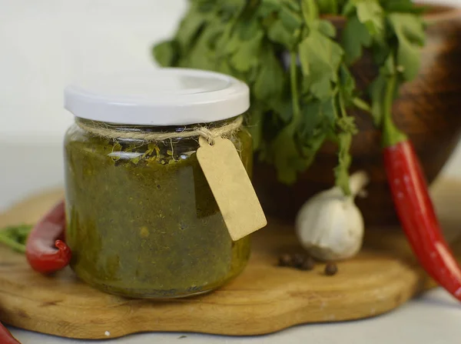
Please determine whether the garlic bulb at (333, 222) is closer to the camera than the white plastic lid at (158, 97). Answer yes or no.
No

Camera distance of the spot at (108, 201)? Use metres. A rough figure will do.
0.44 metres

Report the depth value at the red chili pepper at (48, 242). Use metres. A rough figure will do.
0.49 metres

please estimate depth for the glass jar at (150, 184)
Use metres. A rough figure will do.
0.43 metres

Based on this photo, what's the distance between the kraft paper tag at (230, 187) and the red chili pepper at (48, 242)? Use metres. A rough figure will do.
0.11 metres

